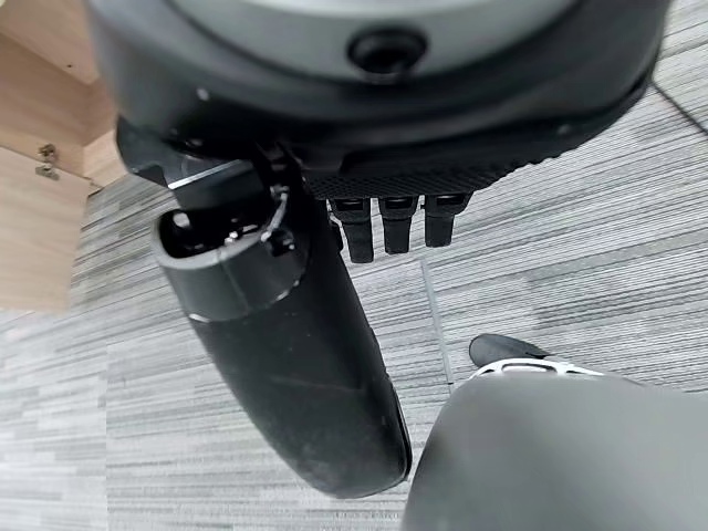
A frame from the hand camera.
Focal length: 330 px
The distance from the camera to the surface at (700, 370) is 45.7 cm.
Of the surface at (89, 373) and the surface at (528, 508), the camera is farther from the surface at (89, 373).
Looking through the camera, the surface at (401, 190) is about 7.4 cm away.
Looking at the surface at (77, 349) and the surface at (560, 397), the one further back is the surface at (77, 349).
Taking depth into account, the surface at (401, 190) and the surface at (700, 370) are 62.6 cm apart.
The surface at (93, 347) is at a depth of 111.2 cm.
Measured in 3D, the distance from the surface at (89, 373) to the surface at (77, 349) is 11.7 cm.
